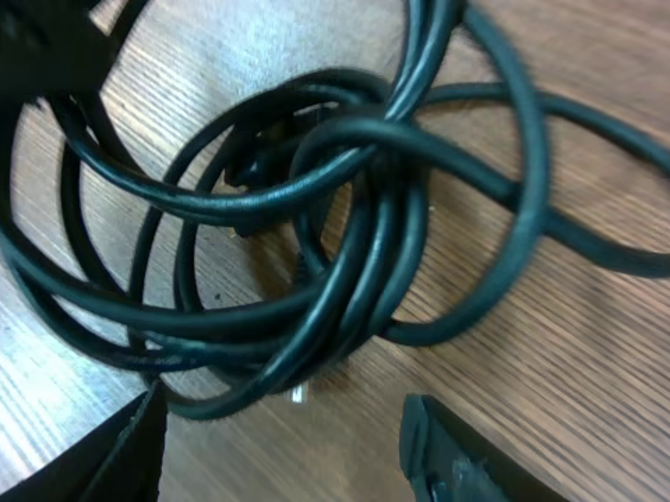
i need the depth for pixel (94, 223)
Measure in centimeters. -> 19.6
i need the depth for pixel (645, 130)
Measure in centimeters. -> 15.7
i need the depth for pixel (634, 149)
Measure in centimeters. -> 15.5
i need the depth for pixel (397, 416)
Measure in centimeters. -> 15.9
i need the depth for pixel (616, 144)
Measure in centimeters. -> 15.8
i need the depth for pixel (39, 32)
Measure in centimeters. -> 9.8
